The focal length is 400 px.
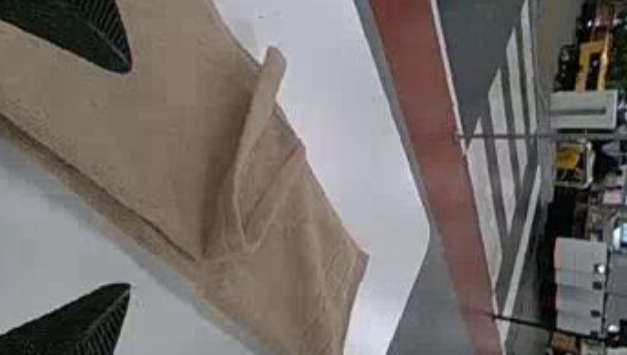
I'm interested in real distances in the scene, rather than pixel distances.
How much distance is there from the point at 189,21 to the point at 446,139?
10.232ft

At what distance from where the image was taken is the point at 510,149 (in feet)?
15.732

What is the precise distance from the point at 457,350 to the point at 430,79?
2.541 metres

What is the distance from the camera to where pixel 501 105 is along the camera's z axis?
172.51 inches

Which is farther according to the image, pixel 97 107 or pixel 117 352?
pixel 117 352

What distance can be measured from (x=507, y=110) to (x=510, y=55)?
63.5cm

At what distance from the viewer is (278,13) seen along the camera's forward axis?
383 millimetres

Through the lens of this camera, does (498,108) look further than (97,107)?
Yes

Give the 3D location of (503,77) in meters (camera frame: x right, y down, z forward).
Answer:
(2.043, -1.077, 4.373)

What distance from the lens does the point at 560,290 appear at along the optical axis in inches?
268.81

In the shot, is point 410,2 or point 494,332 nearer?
point 410,2

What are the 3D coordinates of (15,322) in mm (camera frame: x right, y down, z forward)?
(-172, 84, 217)

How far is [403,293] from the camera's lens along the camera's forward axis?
662mm

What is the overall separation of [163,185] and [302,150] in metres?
0.163

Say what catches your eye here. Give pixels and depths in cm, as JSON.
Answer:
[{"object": "towel", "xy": [150, 97], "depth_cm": 24.8}]

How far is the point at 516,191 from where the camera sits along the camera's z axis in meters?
5.210

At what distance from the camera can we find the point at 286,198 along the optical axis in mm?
388

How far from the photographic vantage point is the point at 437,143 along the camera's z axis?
3019 mm
